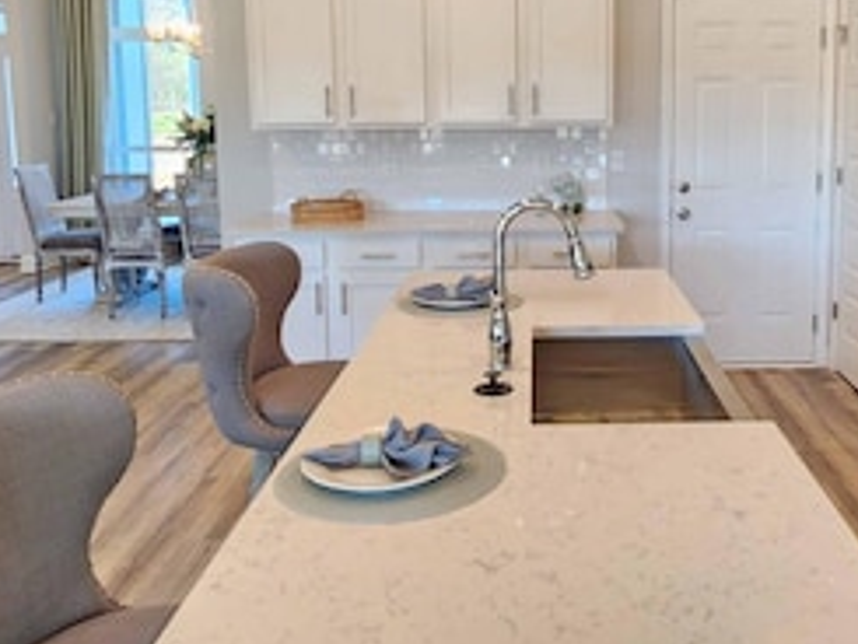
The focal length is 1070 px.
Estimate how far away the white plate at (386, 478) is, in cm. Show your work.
Opposite edges: (297, 470), (453, 474)
Real span ≈ 22.9 cm
Span in the image = √((453 - 297)² + (474 - 470)²) = 156 px
Distance from the camera = focal length × real span / span in the image = 1070 × 22.9 / 156 = 157.1 cm
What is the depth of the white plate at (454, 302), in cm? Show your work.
Opposite edges: (413, 306), (490, 301)
Real span ≈ 20.5 cm
Span in the image = √((490 - 413)² + (306 - 301)²) = 77 px
Distance from the camera = focal length × real span / span in the image = 1070 × 20.5 / 77 = 284.9 cm
